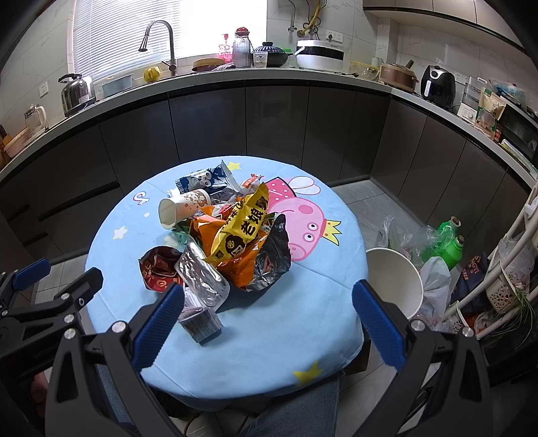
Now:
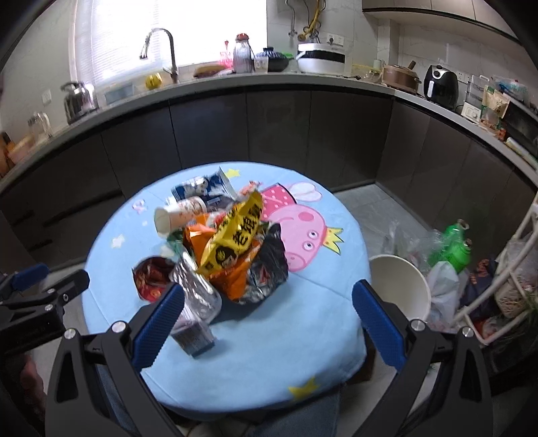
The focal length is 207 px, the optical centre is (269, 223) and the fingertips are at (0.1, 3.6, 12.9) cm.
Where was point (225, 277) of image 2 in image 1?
[233, 265]
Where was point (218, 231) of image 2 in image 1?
[227, 220]
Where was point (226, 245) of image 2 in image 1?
[235, 234]
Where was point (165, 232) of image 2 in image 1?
[170, 222]
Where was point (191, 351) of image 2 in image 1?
[199, 338]
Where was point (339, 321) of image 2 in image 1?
[339, 309]
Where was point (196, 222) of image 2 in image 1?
[202, 212]
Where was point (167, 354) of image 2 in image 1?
[175, 342]
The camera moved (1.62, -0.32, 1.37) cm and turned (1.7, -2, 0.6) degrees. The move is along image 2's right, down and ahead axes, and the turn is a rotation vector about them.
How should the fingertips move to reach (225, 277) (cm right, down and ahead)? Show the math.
Match in image 1: (233, 265)
Lens distortion: small
Without the rotation = (233, 265) rotated by (-1.7, 2, -0.6) degrees = (241, 272)
Parallax in x = 241 - 225 = 16 px
Pixels from centre = 241 - 269 = -28 px
Depth = (focal length × move right - pixels from centre × move ahead) / parallax = (207 × 1.62 - (-28) × 1.37) / 16 = (335.34 - (-38.36)) / 16 = 373.7 / 16 = 23.4 cm
Right of the camera ≈ -5.1 cm
Down from the camera ≈ 6.2 cm
From the fingertips = (right, down, depth) - fingertips = (-5.1, 6.2, 23.4) - (0.1, 3.6, 12.9) = (-5.2, 2.6, 10.5) cm
Is that point where the fingertips would close? no
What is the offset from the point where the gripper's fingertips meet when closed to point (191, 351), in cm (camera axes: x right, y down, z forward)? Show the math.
Match in image 1: (199, 338)
Lens distortion: too large to triangulate
Depth ≈ 19.8 cm
Right of the camera ≈ -9.3 cm
Down from the camera ≈ 15.1 cm
From the fingertips = (right, down, depth) - fingertips = (-9.3, 15.1, 19.8) - (0.1, 3.6, 12.9) = (-9.4, 11.5, 6.9) cm
Is that point where the fingertips would close? no
